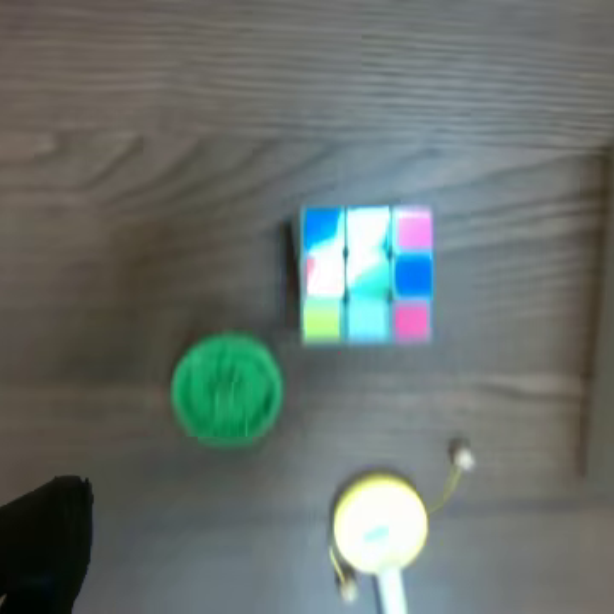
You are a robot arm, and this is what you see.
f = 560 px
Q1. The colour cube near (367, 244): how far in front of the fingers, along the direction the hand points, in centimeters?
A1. About 14.7 cm

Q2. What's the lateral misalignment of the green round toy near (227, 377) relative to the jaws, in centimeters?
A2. 6.4 cm to the left

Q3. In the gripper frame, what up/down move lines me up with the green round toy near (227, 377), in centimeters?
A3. 7.2 cm down

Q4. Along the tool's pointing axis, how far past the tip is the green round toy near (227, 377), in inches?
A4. About 5.9 in

